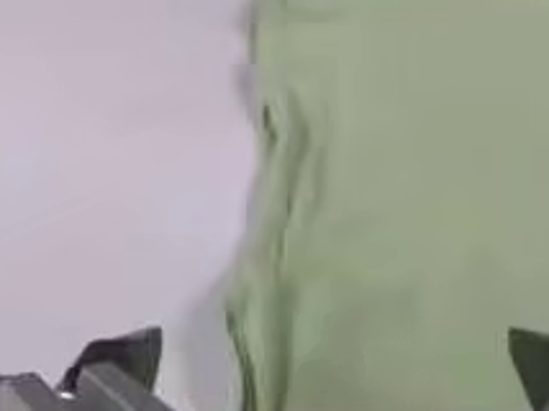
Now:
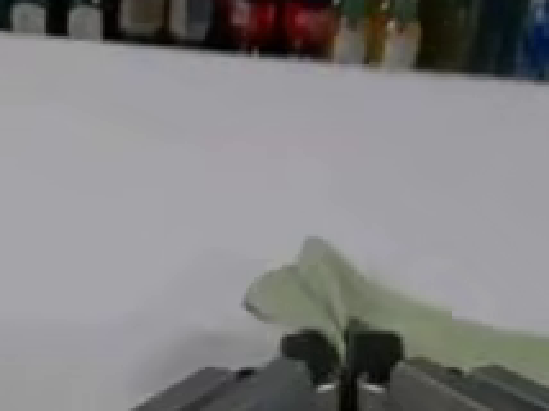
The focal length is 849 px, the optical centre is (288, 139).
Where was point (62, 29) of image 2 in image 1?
hidden
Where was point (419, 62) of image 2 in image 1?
hidden
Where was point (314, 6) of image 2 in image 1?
out of view
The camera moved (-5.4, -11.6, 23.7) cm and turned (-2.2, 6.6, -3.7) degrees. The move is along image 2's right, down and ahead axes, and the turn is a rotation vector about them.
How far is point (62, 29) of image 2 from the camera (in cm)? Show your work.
Match in image 1: hidden, so can't triangulate
Depth by eye ≈ 118.0 cm
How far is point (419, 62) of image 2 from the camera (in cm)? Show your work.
Match in image 1: hidden, so can't triangulate
Depth by eye ≈ 122.5 cm
